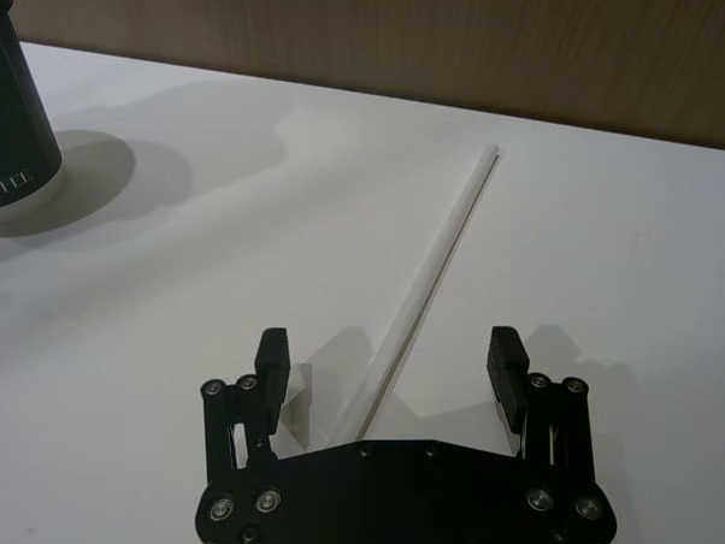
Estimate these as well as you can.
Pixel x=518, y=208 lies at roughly twenty-six centimetres from the camera.
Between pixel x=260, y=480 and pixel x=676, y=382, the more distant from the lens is pixel x=676, y=382.
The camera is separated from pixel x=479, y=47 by twenty-nine centimetres.
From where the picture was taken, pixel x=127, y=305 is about twenty-one centimetres away.
